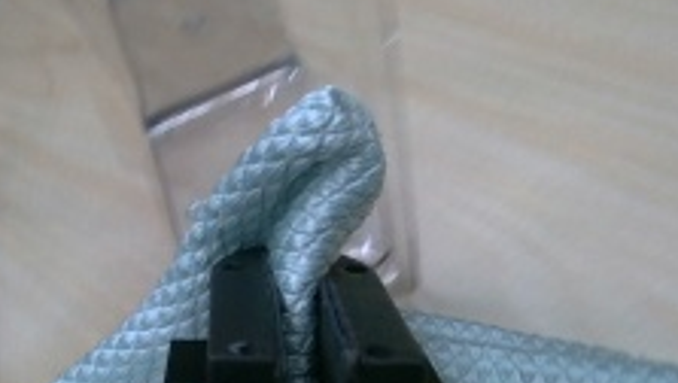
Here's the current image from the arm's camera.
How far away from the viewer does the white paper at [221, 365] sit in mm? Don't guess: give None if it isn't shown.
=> None
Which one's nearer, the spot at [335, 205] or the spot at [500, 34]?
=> Looks like the spot at [335, 205].
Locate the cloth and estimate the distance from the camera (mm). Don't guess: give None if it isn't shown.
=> [308, 177], 100 millimetres
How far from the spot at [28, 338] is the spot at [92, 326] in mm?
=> Roughly 17 millimetres.
